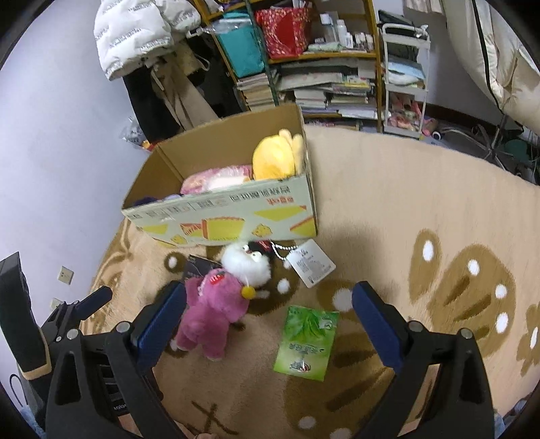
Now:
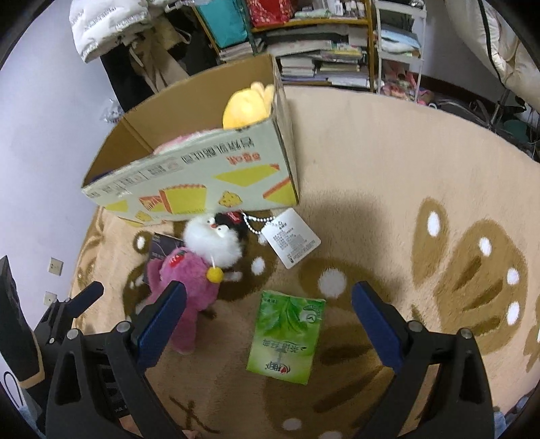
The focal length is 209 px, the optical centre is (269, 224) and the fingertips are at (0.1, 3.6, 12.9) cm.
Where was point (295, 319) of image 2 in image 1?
[315, 326]
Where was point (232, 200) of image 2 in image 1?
[264, 231]
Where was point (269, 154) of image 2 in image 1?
[300, 198]
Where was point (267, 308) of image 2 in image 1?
[294, 318]
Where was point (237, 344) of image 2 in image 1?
[263, 351]
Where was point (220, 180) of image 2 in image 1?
[257, 215]
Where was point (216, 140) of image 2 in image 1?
[261, 187]
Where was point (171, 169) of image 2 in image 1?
[219, 204]
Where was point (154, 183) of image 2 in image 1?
[199, 214]
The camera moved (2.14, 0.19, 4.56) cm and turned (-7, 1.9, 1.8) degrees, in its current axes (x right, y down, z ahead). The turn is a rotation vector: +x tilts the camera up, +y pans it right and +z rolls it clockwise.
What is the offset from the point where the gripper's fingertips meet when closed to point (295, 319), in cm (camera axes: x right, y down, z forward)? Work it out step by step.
In image 1: (315, 326)
Lens distortion: too large to triangulate
Depth by eye ≈ 14.9 cm
Right of the camera ≈ 2.0 cm
Down from the camera ≈ 7.4 cm
Offset = (right, down, depth) - fingertips = (2.0, 7.4, 14.9) - (0.1, 3.6, 12.9) = (1.9, 3.8, 2.0) cm
If I closed now, would that point be between the fingertips? no
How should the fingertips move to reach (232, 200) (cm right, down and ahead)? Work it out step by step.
In image 1: (264, 231)
Lens distortion: small
Corrected for the turn = (264, 231) rotated by (7, -1.9, -1.8) degrees = (257, 206)
Disparity in x = 257 - 232 = 25 px
Pixels from centre = 257 - 269 = -12 px
Depth = (focal length × move right - pixels from centre × move ahead) / disparity = (209 × 2.14 - (-12) × 4.56) / 25 = (447.26 - (-54.72)) / 25 = 501.98 / 25 = 20.1 cm
Right of the camera = (x - centre x) × depth / focal length = (232 - 269) × 20.1 / 209 = -3.6 cm
Down from the camera = (y - centre y) × depth / focal length = (200 - 224) × 20.1 / 209 = -2.3 cm
Offset = (right, down, depth) - fingertips = (-3.6, -2.3, 20.1) - (0.1, 3.6, 12.9) = (-3.7, -5.9, 7.2) cm
If I closed now, would that point be between the fingertips? no
